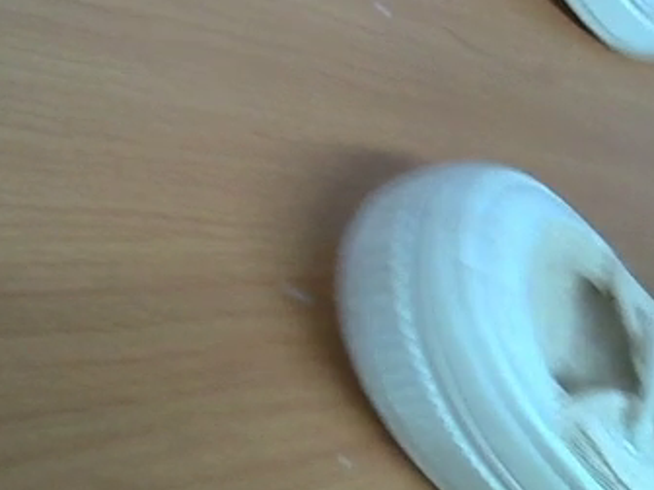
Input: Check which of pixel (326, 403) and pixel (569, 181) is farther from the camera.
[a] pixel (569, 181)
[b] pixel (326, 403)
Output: [a] pixel (569, 181)
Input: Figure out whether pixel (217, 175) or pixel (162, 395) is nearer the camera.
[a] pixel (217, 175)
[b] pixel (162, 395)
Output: [b] pixel (162, 395)
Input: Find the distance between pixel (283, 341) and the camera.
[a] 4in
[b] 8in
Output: [b] 8in
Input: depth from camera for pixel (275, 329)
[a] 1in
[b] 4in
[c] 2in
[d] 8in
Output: [d] 8in
